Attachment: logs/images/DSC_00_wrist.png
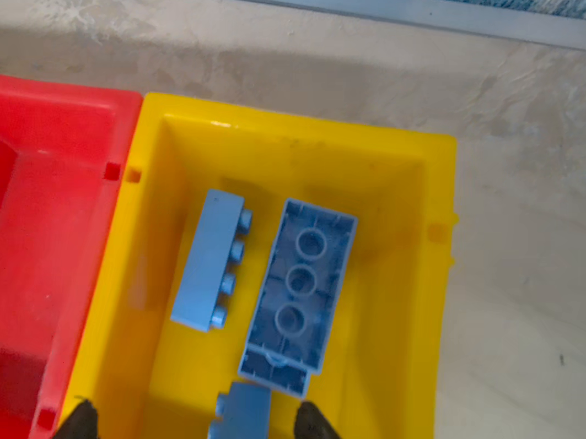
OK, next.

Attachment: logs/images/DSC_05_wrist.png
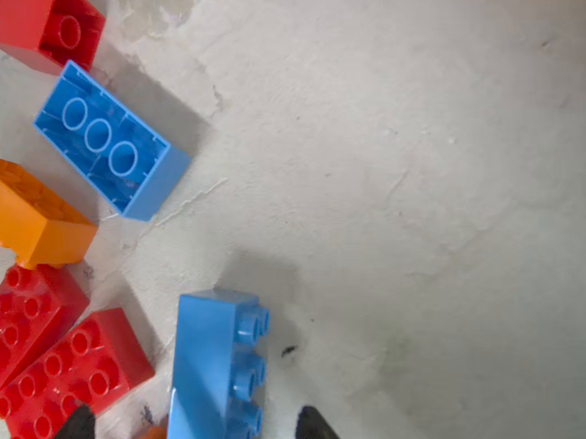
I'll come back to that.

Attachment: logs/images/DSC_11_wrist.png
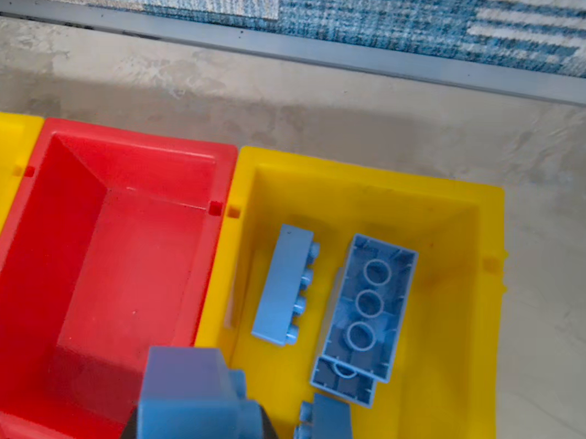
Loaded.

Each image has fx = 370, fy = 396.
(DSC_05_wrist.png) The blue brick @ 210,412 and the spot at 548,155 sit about 13.0 centimeters from each other.
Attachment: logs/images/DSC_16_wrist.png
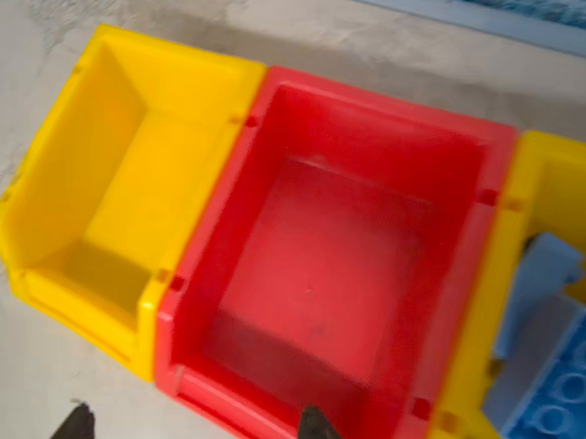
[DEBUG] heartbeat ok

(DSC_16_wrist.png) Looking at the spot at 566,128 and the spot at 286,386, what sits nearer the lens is the spot at 286,386.
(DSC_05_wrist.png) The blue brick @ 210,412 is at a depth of 11.7 centimeters.
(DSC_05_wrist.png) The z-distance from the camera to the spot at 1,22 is 14.2 centimeters.
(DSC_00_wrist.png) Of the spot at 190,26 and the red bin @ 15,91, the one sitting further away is the spot at 190,26.
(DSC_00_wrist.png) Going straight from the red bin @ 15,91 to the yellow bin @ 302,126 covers 12.7 centimeters.
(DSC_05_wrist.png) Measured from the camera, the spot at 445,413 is 13.5 centimeters away.
